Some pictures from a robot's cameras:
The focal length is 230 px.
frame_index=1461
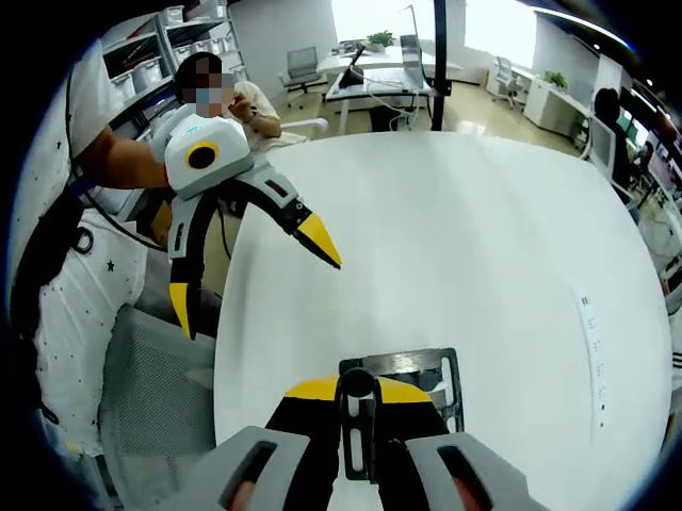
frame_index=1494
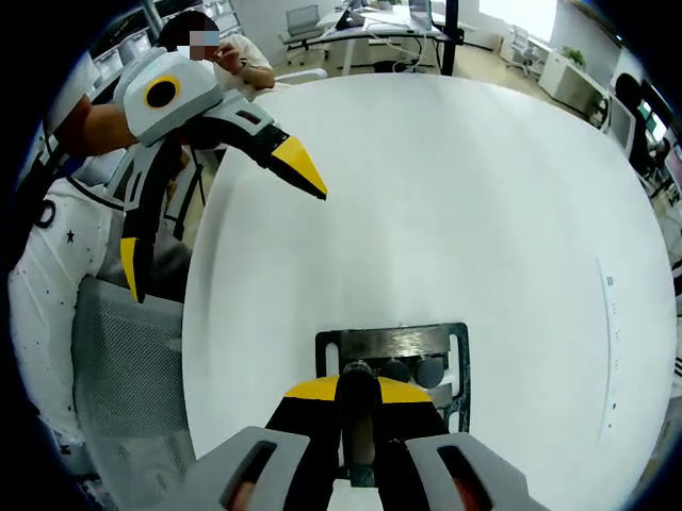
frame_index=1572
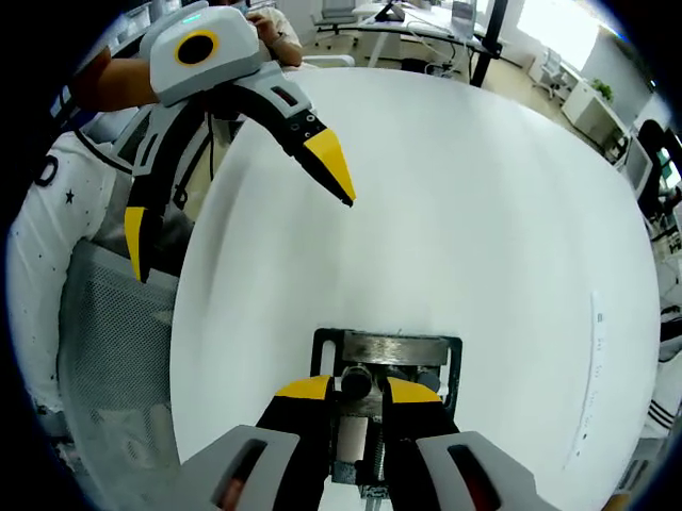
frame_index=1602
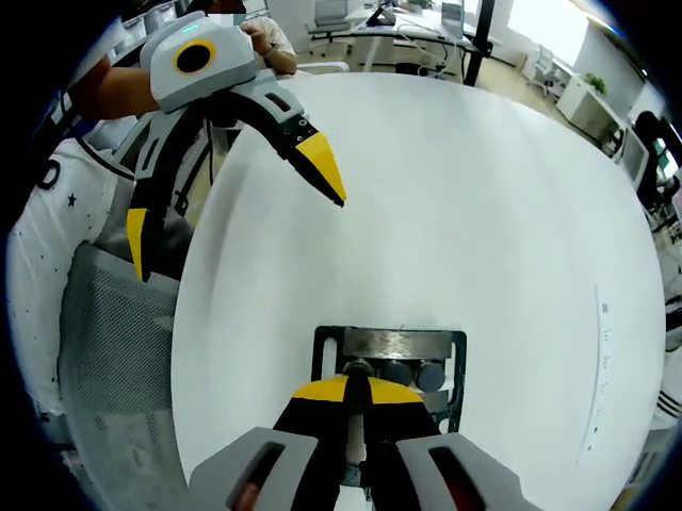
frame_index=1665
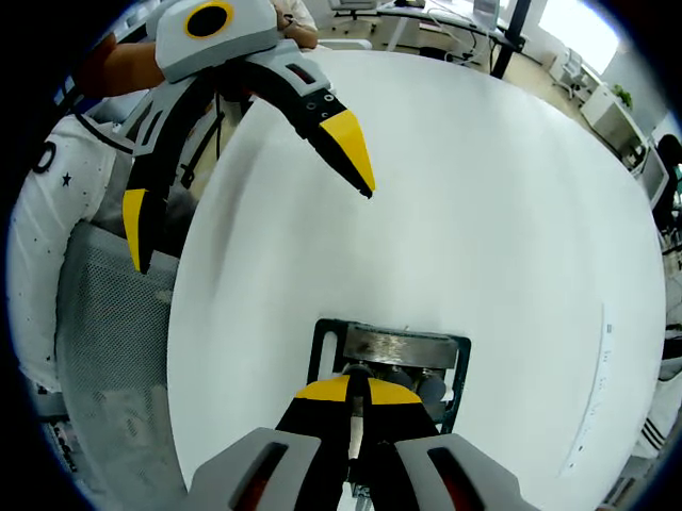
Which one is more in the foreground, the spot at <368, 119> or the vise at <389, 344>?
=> The closer one is the vise at <389, 344>.
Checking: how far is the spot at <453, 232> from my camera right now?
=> 204 millimeters, roughly.
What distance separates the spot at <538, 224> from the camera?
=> 199 millimeters or so.
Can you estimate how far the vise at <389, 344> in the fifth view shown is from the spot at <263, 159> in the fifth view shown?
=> About 247 millimeters apart.
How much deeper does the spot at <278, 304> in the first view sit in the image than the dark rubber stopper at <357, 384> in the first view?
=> It's 184 millimeters deeper.
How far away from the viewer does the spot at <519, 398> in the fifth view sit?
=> Close to 160 millimeters.
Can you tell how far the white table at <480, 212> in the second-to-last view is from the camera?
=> About 231 millimeters.
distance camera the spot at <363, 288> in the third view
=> The depth is 215 millimeters.
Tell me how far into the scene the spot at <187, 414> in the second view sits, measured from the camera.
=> Around 202 millimeters.
